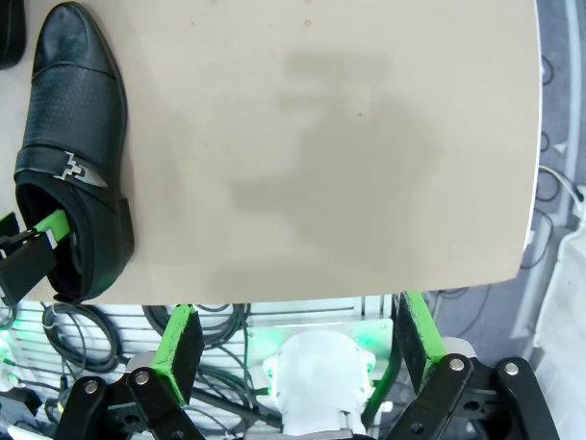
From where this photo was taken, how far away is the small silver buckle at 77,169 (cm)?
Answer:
23.8 centimetres
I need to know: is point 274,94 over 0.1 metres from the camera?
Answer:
Yes
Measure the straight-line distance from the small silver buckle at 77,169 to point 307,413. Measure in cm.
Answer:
38.1 centimetres
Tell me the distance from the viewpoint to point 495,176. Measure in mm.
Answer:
297 millimetres
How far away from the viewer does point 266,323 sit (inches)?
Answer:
21.1 inches
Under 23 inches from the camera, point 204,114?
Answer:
Yes
